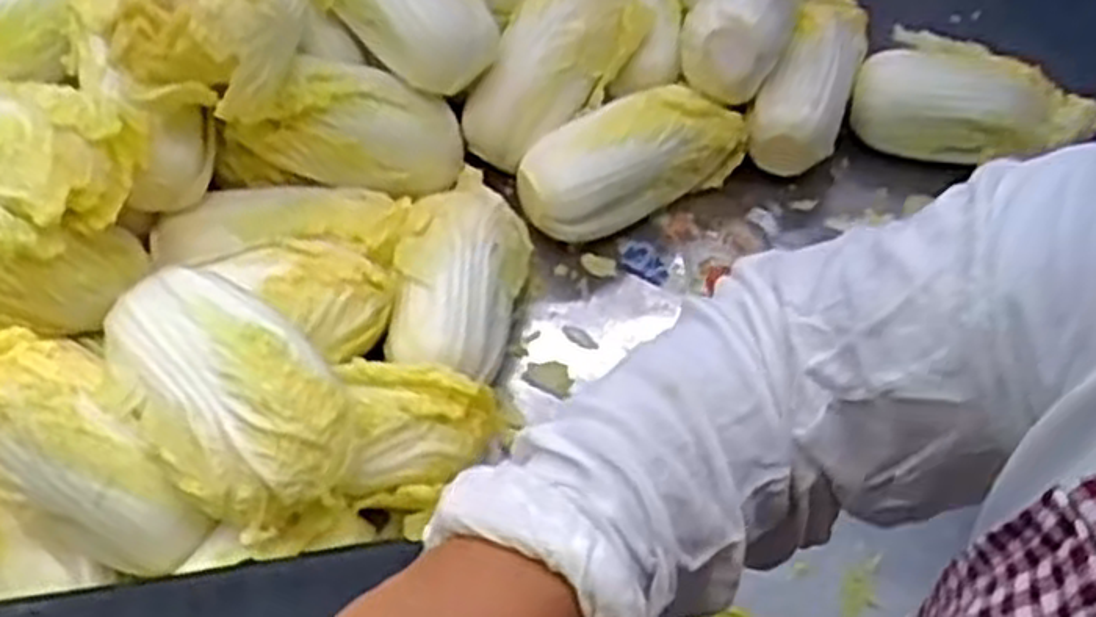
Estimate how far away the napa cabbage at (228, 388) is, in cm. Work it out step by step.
Edge pixels: (168, 266), (328, 505)
True size: about 13.7 cm
Apparent size = sqrt((328 - 168)^2 + (505 - 266)^2) = 288 px
Focal length: about 1130 px
Depth = focal length * true size / apparent size = 1130 * 13.7 / 288 = 53.8 cm
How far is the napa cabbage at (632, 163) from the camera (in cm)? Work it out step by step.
Edge pixels: (522, 211), (739, 114)
True size: about 15.1 cm
Apparent size = sqrt((739 - 522)^2 + (211 - 114)^2) = 238 px
Depth = focal length * true size / apparent size = 1130 * 15.1 / 238 = 71.7 cm
